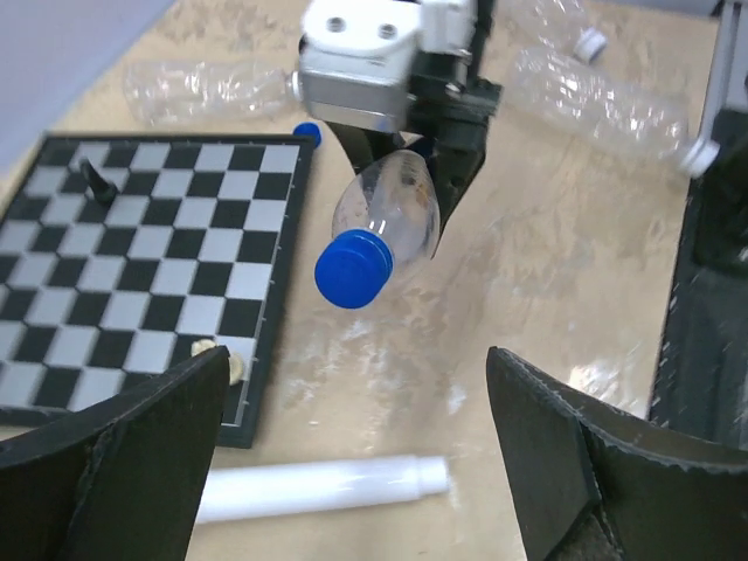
(1) Would the round blue plastic screw cap at column 305, row 129 lead if the bottle at column 386, row 221 and the round blue plastic screw cap at column 305, row 129 got reeled in toward the camera together?
Solution: no
(2) Moving the round blue plastic screw cap at column 305, row 129 and the bottle at column 386, row 221 only sideways so that one eclipses the other as seen from the camera, which does the eclipsing, the bottle at column 386, row 221 or the round blue plastic screw cap at column 305, row 129?
Solution: the bottle
